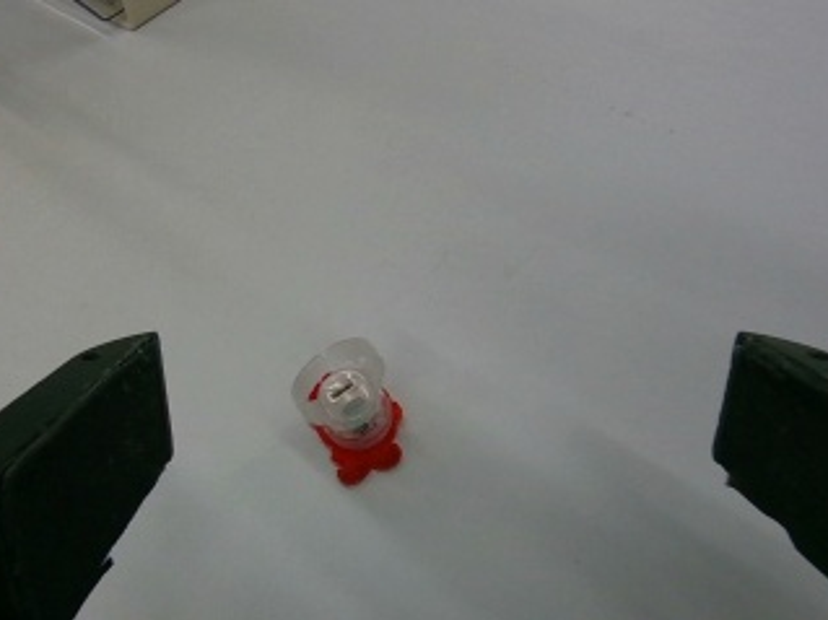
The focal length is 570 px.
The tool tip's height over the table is 1.0 inches.
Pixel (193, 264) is 0.0 inches above the table.
